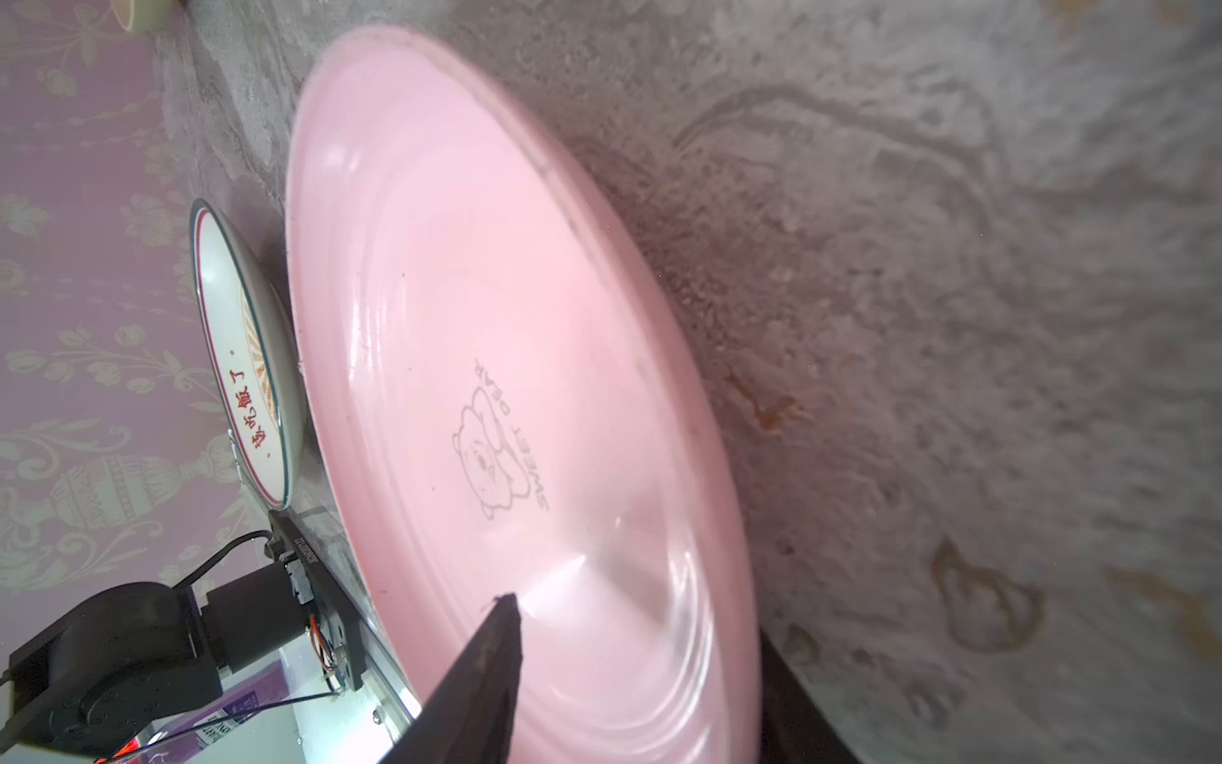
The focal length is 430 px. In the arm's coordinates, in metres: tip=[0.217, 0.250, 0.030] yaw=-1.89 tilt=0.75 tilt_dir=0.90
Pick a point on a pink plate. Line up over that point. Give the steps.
Pink plate: at (496, 297)
Going straight down, the gripper lands at: (630, 598)
Offset right in the picture ≈ -0.042 m
Offset up in the picture ≈ 0.063 m
Picture right, in the arm's axes = (cos(yaw), sin(yaw)) = (cos(-1.89), sin(-1.89)) = (-0.314, -0.949)
Picture up, in the arm's axes = (-sin(yaw), cos(yaw)) = (0.949, -0.314)
Move = offset right · picture right + offset up · picture up = -0.042 · (-0.314, -0.949) + 0.063 · (0.949, -0.314) = (0.073, 0.020) m
Target = tip + move = (0.217, 0.250) + (0.073, 0.020) = (0.290, 0.270) m
Length of the move = √(0.073² + 0.020²) = 0.076 m
Lined up already (within 0.02 m)? 0.076 ≥ 0.02, so no
